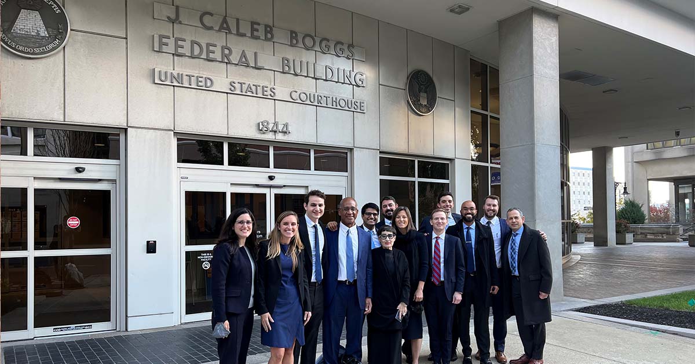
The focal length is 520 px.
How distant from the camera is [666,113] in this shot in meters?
21.1

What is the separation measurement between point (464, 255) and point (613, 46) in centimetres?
874

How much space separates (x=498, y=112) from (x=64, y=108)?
1022cm

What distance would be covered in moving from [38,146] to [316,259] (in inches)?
186

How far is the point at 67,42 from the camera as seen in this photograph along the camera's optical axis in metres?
7.49

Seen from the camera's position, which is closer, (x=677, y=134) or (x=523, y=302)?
(x=523, y=302)

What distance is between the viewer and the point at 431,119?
1173 centimetres

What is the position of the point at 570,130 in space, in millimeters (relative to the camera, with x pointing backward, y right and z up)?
(-24875, 10575, 2434)

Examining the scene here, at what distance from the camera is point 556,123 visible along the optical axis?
10156 millimetres

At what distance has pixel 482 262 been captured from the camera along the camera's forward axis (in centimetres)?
610

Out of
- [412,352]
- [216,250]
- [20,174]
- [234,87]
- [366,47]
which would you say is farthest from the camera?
[366,47]

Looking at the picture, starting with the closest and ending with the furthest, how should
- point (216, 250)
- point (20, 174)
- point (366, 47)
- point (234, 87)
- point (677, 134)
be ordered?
point (216, 250)
point (20, 174)
point (234, 87)
point (366, 47)
point (677, 134)

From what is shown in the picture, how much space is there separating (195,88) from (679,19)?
11.1 metres

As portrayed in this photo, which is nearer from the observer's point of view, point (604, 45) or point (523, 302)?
point (523, 302)

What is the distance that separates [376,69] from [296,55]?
6.41 ft

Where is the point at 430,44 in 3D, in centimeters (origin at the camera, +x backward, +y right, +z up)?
(-1183, 186, 309)

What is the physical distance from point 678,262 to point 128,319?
18100 mm

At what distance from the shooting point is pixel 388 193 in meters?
11.1

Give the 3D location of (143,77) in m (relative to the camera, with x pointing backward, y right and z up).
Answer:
(-8.02, -3.12, 1.59)

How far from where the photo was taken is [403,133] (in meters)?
11.2

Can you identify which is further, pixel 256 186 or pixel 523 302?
pixel 256 186

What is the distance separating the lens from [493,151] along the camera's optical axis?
1349 cm

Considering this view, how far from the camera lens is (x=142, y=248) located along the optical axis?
787cm
